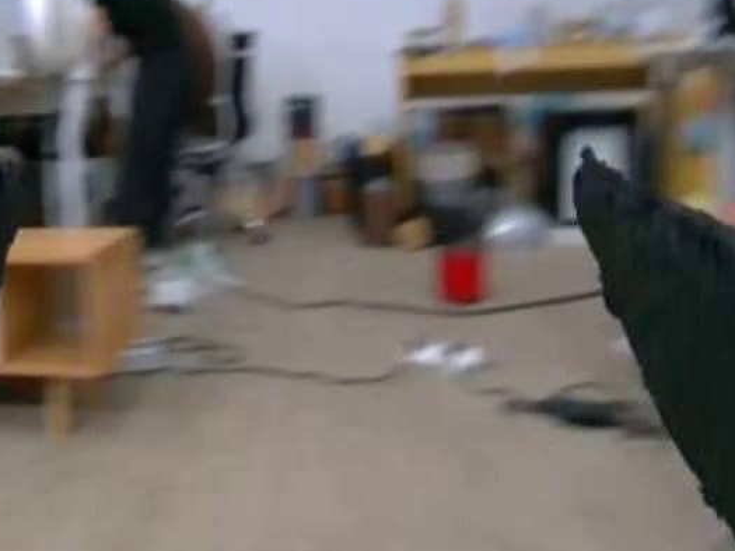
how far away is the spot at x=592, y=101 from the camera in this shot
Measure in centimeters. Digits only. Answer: 398.4
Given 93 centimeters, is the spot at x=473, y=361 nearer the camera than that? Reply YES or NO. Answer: NO.
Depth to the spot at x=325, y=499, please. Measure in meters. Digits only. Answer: 1.561
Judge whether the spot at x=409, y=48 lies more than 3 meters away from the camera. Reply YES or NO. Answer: YES.
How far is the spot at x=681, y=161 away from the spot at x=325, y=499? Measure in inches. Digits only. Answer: 108.6
